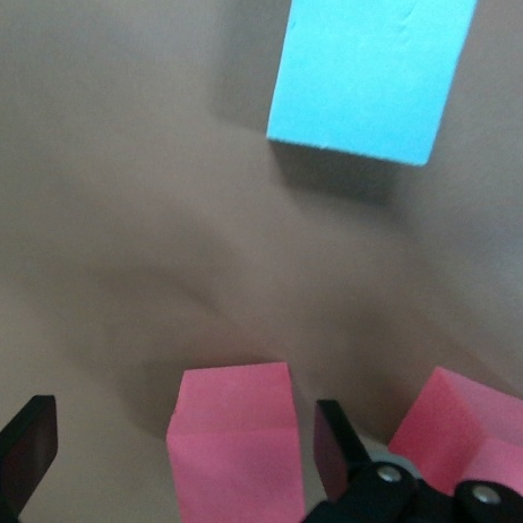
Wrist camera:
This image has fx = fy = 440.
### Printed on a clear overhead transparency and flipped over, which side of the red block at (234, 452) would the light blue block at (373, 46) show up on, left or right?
left

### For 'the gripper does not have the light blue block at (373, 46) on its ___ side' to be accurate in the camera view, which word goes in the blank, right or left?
left

